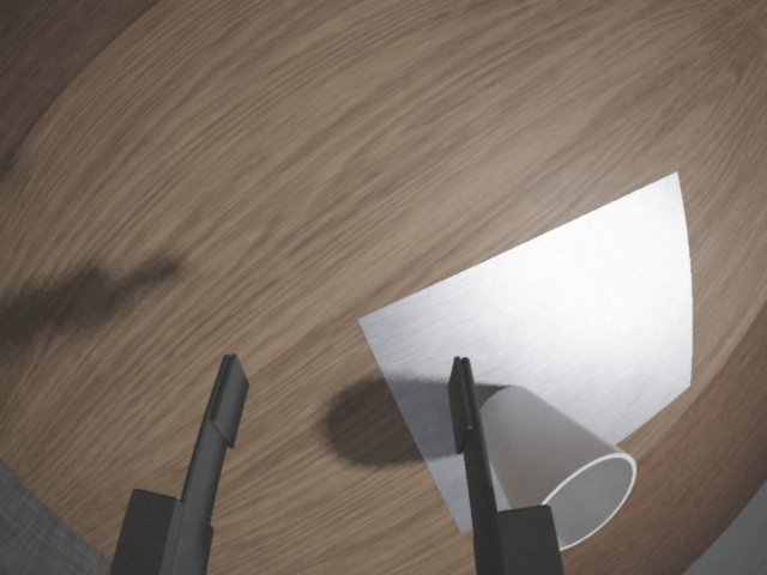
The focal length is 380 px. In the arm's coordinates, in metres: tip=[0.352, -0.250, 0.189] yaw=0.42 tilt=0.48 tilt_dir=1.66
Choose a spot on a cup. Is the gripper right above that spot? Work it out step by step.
Cup: at (550, 458)
Spot straight below the gripper: (330, 284)
Error right in the picture ≈ 0.113 m
Error up in the picture ≈ -0.083 m
Picture right, in the arm's axes = (cos(yaw), sin(yaw)) = (cos(0.42), sin(0.42)) = (0.913, 0.408)
Picture up, in the arm's axes = (-sin(yaw), cos(yaw)) = (-0.408, 0.913)
Move = error right × picture right + error up × picture up = 0.113 × (0.913, 0.408) + (-0.083) × (-0.408, 0.913) = (0.137, -0.030) m
Target = tip + move = (0.352, -0.250) + (0.137, -0.030) = (0.489, -0.280) m
Length of the move = √(0.137² + (-0.030)²) = 0.140 m
Lined up (within 0.02 m)? 0.140 ≥ 0.02, so no
